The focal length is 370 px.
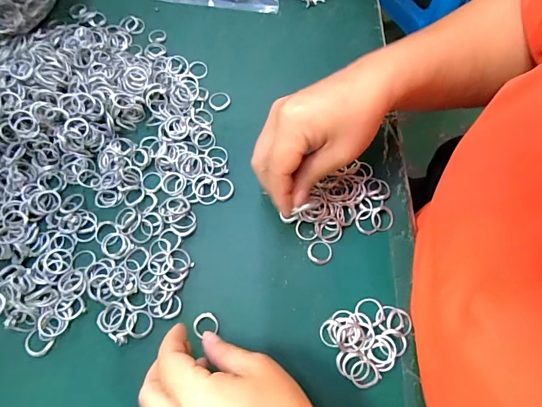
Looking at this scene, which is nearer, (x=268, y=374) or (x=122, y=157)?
(x=268, y=374)

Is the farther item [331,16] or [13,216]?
[331,16]

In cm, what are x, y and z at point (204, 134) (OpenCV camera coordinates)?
(-6.5, -6.8, 36.2)

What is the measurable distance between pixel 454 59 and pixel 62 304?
1.199ft

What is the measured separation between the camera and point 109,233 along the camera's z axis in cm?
33.2

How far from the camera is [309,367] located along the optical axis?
0.293 m

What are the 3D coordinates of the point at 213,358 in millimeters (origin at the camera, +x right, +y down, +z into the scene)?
(-40, 107, 255)

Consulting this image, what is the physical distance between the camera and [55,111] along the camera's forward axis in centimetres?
35.0

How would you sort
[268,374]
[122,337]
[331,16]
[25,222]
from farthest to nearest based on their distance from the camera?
1. [331,16]
2. [25,222]
3. [122,337]
4. [268,374]

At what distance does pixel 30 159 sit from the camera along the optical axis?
359 millimetres

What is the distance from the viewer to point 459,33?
0.915 ft

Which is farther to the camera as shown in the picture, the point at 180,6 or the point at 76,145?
the point at 180,6

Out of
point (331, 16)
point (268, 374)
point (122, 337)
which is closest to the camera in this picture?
point (268, 374)

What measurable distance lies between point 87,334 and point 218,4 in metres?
0.368

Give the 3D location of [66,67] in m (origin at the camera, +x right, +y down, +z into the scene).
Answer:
(-0.205, -0.136, 0.370)

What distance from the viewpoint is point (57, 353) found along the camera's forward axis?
0.300 meters

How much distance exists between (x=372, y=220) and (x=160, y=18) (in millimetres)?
327

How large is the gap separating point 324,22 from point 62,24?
0.296m

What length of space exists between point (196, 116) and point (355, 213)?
0.183 meters

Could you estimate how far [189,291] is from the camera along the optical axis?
0.314m

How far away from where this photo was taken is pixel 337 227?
1.059 feet

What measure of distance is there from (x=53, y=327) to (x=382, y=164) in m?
0.323

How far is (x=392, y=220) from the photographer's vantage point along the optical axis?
0.329 m
